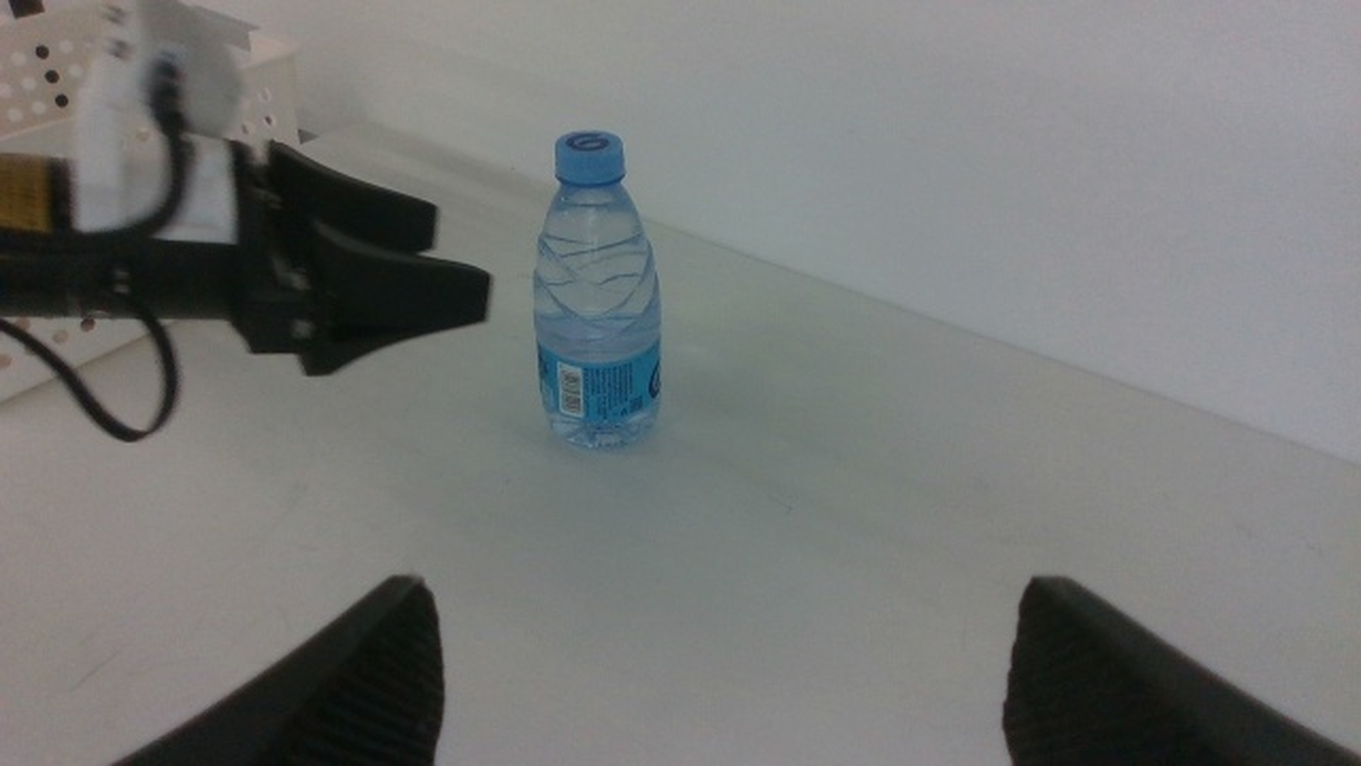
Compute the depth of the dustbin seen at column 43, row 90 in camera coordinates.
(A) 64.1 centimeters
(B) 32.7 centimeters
A

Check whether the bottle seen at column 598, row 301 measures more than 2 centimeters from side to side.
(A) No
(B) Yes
B

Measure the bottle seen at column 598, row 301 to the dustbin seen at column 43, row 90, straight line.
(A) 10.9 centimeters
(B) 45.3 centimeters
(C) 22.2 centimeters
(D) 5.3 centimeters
B

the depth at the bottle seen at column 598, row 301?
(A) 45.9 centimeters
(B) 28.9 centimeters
A

